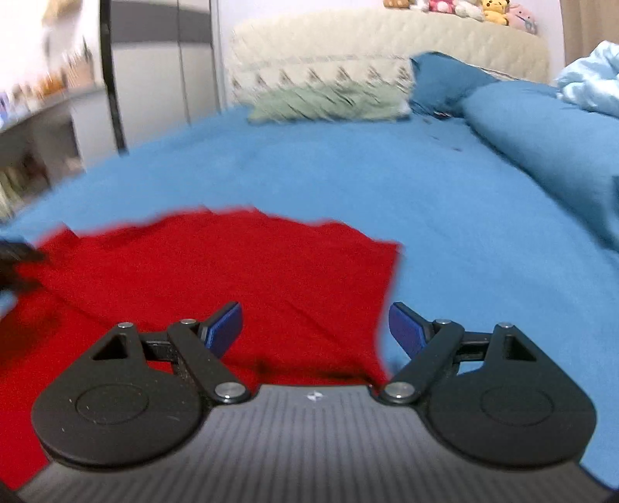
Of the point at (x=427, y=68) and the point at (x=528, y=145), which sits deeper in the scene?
the point at (x=427, y=68)

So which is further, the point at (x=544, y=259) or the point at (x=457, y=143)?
the point at (x=457, y=143)

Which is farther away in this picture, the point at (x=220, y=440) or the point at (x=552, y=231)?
the point at (x=552, y=231)

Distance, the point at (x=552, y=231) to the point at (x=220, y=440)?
~38.1 centimetres

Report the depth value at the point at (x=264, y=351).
~15.1 centimetres

